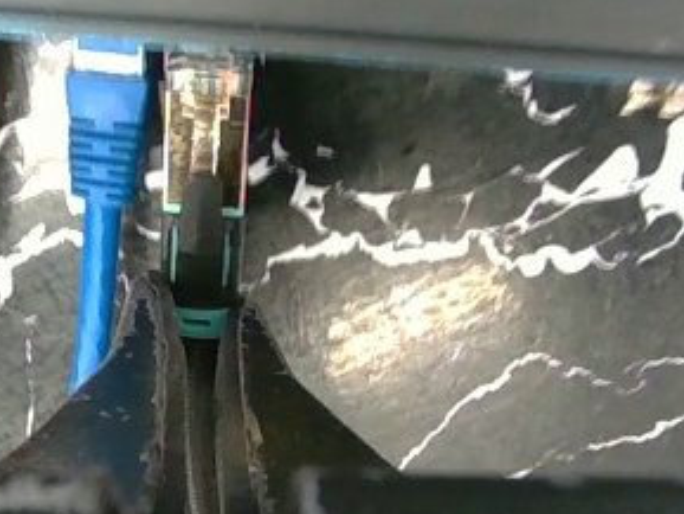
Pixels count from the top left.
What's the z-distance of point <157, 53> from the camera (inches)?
About 5.5 in.
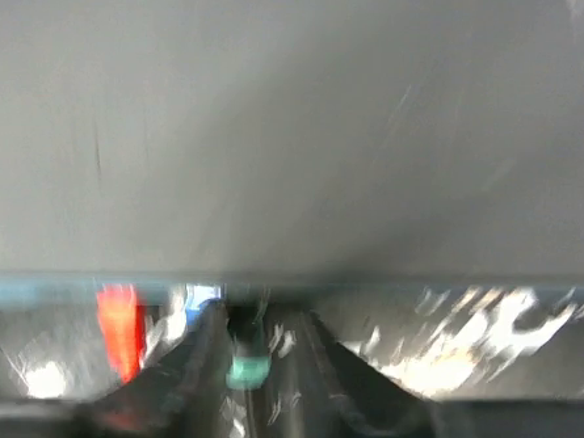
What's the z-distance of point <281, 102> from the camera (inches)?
About 4.8 in.
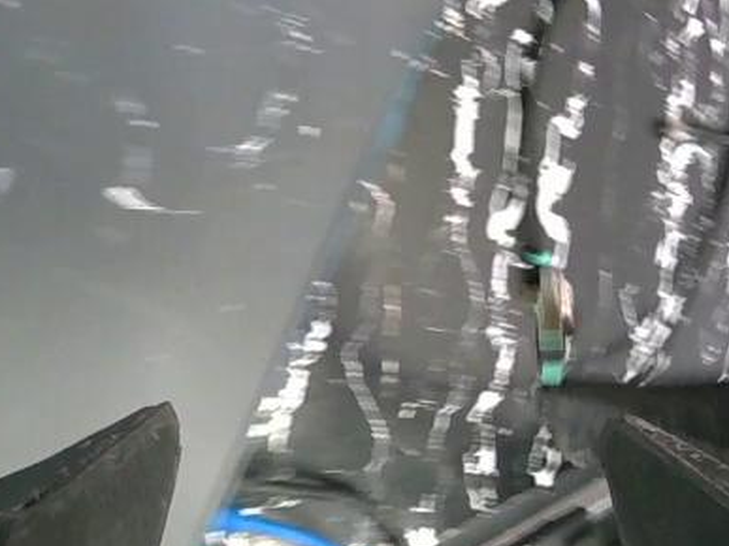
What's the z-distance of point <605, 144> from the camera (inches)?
About 16.9 in.
